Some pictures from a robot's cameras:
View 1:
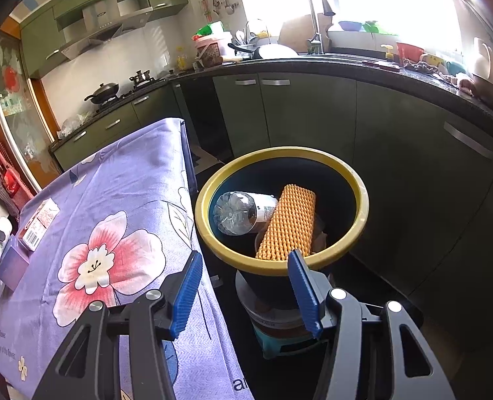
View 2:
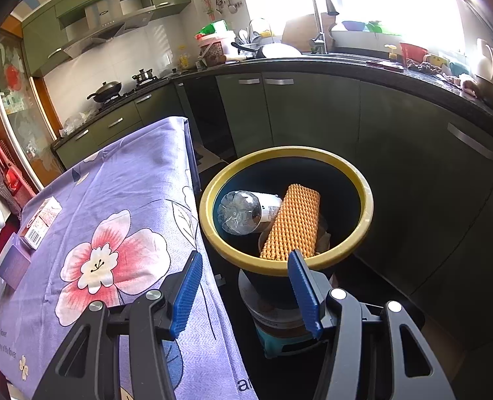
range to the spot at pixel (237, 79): 31 inches
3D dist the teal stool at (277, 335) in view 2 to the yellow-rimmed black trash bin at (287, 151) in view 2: 16 inches
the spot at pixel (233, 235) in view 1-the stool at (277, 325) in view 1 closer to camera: the spot at pixel (233, 235) in view 1
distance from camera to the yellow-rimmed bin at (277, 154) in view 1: 13 inches
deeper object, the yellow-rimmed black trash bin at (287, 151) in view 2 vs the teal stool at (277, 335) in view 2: the teal stool
